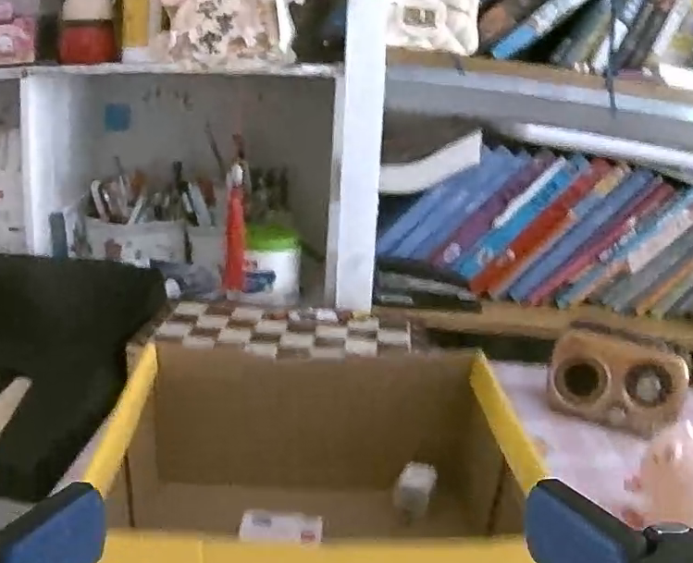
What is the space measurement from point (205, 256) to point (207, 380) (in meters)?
0.454

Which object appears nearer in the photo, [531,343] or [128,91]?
[531,343]

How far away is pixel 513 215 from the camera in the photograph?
0.800 m

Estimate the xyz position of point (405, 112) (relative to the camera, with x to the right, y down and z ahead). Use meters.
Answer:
(0.084, -0.237, 0.948)

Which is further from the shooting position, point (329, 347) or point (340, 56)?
point (340, 56)

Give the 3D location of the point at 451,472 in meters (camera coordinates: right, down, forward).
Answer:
(0.079, 0.141, 0.497)

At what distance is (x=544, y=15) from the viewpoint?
706 mm

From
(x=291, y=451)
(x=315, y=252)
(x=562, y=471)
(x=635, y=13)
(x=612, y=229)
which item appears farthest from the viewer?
(x=315, y=252)

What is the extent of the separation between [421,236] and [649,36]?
1.220ft

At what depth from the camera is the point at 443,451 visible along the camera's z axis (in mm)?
496

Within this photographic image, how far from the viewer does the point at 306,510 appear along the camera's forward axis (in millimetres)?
476

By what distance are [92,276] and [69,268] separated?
1.49 inches

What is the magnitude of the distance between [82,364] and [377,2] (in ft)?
1.494

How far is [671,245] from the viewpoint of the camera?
802mm

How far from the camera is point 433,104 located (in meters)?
0.943

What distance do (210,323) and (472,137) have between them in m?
0.344

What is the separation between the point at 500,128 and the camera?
771 mm

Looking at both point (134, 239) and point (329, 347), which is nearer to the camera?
point (329, 347)

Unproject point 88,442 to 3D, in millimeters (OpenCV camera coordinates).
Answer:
(-221, 137, 553)

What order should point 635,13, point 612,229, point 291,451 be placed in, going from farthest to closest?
point 612,229
point 635,13
point 291,451

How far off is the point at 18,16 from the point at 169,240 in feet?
1.178

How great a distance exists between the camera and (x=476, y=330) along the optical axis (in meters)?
0.772

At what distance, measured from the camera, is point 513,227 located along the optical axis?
2.634 feet
